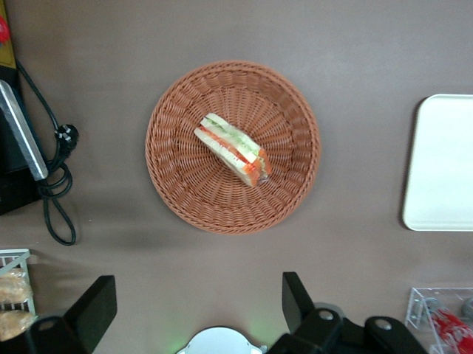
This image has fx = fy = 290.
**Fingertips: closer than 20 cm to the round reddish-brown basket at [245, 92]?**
no

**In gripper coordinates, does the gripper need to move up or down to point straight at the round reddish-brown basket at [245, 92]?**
up

